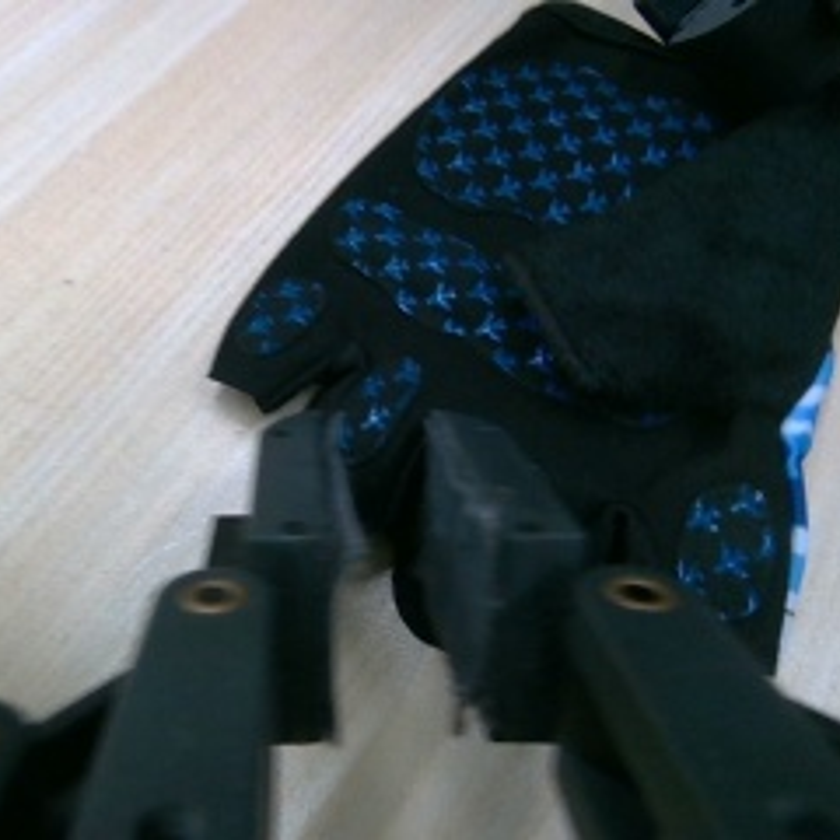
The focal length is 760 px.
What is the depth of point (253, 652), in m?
0.06
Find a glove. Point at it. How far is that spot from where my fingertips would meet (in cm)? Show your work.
Where the fingertips would meet: at (383, 470), depth ~ 11.4 cm
Glove: at (561, 274), depth ~ 11.5 cm
Ahead = object depth - fingertip depth = 11.5 - 11.4 = 0.1 cm
Right of the fingertips ~ 2.7 cm
Down from the fingertips ~ -3.0 cm
Straight-line distance = sqrt(ahead**2 + right**2 + down**2) = sqrt(0.1**2 + 2.7**2 + (-3.0)**2) = 4.0 cm
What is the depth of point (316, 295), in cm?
12.8
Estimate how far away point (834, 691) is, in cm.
10.2
